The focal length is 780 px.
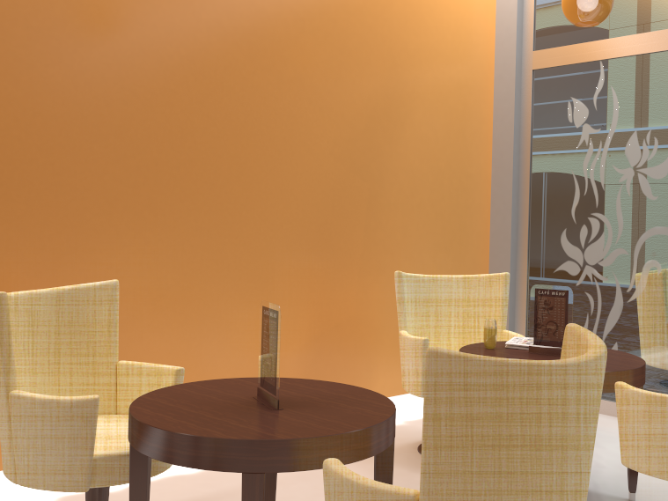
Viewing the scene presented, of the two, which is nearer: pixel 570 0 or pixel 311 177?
pixel 570 0

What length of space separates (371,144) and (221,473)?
2.32m

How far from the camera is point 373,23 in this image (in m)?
5.15

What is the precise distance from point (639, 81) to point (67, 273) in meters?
3.88

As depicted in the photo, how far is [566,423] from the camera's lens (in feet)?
5.95

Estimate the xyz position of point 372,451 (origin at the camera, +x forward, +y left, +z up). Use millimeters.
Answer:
(2383, -118, -605)

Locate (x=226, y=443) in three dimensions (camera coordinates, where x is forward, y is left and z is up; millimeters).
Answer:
(2207, 298, -536)

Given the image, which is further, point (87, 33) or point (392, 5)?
point (392, 5)

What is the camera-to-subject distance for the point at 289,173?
474 cm

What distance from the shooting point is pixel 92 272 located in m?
3.94

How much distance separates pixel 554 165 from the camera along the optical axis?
576cm

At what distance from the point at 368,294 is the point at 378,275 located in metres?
0.15

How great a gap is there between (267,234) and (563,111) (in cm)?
252

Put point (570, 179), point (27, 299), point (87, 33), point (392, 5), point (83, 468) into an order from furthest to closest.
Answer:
point (570, 179) → point (392, 5) → point (87, 33) → point (27, 299) → point (83, 468)

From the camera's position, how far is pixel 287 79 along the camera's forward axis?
4688 mm

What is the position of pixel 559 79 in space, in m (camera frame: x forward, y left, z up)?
(5.72, -1.68, 1.27)

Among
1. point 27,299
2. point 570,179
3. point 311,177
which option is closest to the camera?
point 27,299

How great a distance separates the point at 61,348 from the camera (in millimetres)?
3246

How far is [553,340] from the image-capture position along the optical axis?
3.77 m

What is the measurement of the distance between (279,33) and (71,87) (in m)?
1.35

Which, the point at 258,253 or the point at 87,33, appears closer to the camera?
the point at 87,33

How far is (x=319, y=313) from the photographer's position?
4944 millimetres

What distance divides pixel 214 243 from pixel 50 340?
52.9 inches
